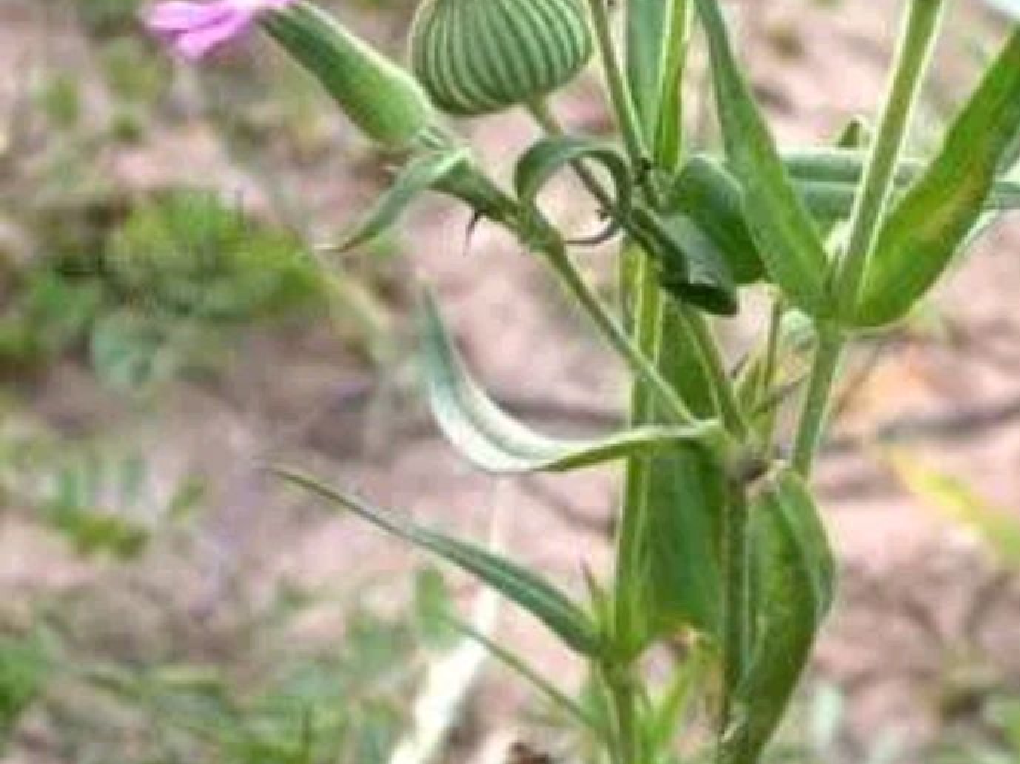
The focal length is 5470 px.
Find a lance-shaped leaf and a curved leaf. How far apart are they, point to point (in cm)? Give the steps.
Lance-shaped leaf: at (757, 160), depth: about 39.8 cm
Curved leaf: at (478, 567), depth: about 42.1 cm
Difference across the image: about 3.8 cm
Depth difference = 42.1 - 39.8 = 2.3 cm
Total distance = sqrt(difference across the image^2 + depth difference^2) = sqrt(3.8^2 + 2.3^2) = 4.4 cm
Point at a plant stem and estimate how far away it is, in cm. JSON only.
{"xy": [903, 65], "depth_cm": 38.4}
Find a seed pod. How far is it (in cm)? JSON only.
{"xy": [498, 27], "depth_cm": 39.1}
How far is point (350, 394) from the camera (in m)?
0.635
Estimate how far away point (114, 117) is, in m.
0.646
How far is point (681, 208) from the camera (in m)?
0.411
